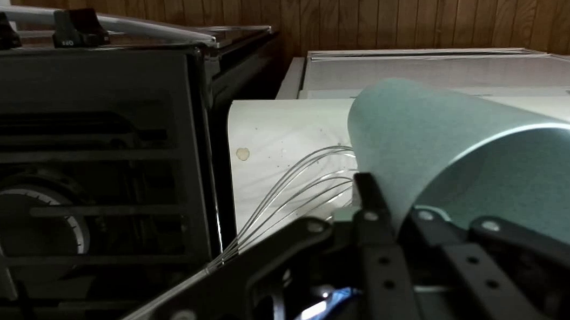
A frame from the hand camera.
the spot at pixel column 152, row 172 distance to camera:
14.0 in.
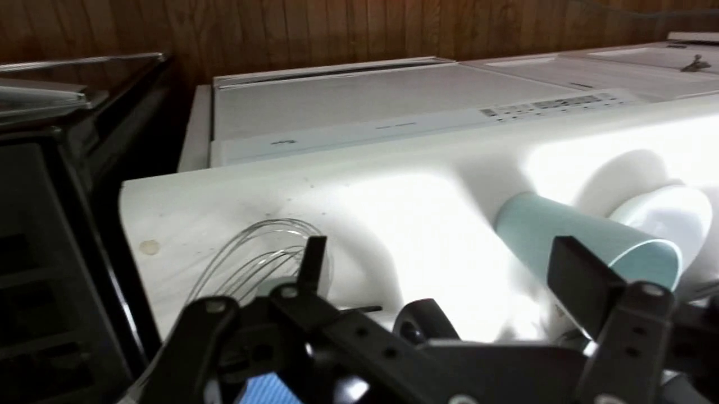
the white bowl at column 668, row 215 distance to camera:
17.8 in.
